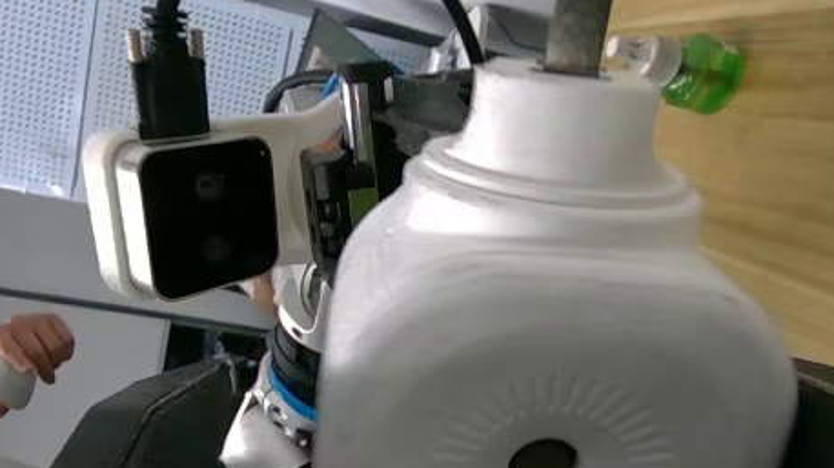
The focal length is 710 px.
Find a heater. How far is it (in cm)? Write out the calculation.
Location: (545, 434)
Edge pixels: (327, 334), (794, 401)
Apparent size = sqrt((794 - 327)^2 + (401 - 334)^2) = 472 px
Physical size ≈ 5.6 cm
Depth = focal length * physical size / apparent size = 710 * 5.6 / 472 = 8.4 cm
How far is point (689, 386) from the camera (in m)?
0.077
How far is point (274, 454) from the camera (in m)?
0.395
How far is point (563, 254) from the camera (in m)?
0.075
